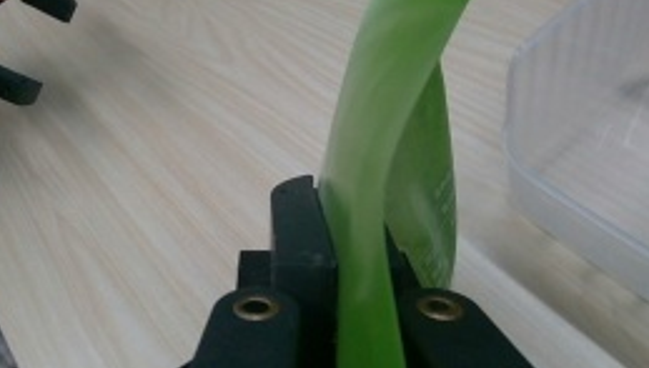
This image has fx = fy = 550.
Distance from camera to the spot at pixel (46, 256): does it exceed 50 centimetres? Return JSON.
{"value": false}

